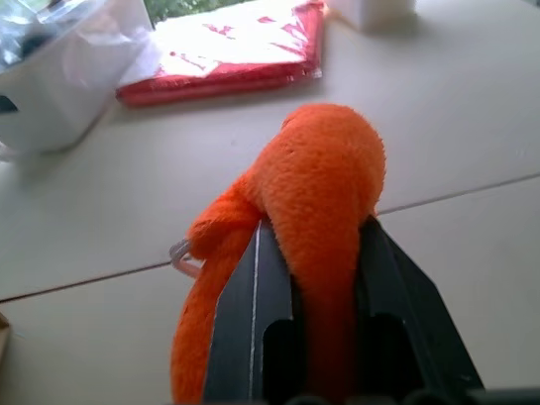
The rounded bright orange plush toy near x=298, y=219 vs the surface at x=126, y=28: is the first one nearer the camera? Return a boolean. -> true
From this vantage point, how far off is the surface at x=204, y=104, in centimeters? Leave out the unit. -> 38.6
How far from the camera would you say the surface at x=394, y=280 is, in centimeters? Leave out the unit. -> 6.6
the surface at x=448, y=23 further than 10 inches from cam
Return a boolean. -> true
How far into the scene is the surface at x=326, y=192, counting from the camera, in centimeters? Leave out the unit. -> 7.2
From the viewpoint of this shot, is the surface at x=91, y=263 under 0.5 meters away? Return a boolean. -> true
